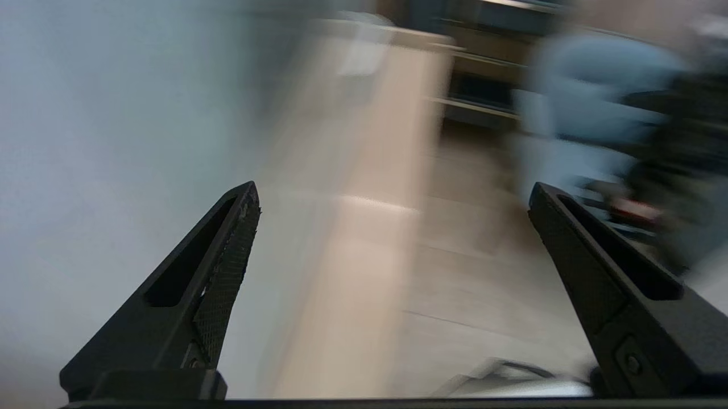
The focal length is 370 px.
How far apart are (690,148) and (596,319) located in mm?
614

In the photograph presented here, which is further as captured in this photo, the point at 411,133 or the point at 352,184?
the point at 411,133

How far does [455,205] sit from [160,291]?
1782 millimetres

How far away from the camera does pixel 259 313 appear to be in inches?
13.60

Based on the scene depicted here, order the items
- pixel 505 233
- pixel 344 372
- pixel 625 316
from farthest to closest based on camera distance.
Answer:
pixel 505 233
pixel 344 372
pixel 625 316

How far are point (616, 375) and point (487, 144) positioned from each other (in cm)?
225.0

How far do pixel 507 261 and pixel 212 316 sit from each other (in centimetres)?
167.0

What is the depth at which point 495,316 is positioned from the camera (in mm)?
1410

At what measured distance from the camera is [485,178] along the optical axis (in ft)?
6.479

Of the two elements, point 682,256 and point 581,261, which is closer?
point 581,261

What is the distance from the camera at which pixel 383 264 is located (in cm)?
40.4

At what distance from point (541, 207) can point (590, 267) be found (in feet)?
0.099

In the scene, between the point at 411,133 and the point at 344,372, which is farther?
the point at 411,133

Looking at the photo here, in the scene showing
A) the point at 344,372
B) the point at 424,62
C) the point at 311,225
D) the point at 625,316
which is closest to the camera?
the point at 625,316

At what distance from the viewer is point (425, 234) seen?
5.385 ft

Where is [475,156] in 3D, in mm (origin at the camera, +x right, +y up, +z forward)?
(617, 287, 2087)

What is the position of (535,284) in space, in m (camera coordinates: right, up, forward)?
(0.712, -0.323, 1.547)

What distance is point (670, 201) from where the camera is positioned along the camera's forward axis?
0.591 meters

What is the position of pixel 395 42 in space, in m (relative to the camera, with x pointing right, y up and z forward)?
(0.065, 0.358, 0.804)

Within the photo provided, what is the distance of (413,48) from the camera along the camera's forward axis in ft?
2.652

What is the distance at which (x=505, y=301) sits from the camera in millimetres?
1466

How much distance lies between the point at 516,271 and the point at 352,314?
4.585 feet

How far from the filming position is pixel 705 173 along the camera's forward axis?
0.549 meters
